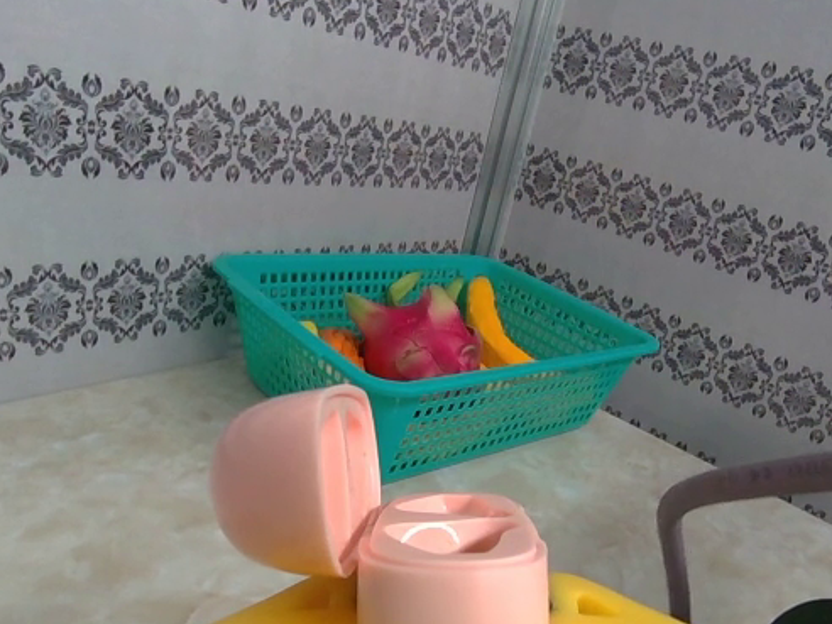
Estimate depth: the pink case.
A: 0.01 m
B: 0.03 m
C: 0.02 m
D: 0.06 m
D: 0.06 m
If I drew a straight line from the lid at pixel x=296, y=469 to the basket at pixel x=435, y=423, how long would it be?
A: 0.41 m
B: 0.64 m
A: 0.41 m
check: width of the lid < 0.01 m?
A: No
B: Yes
A: No
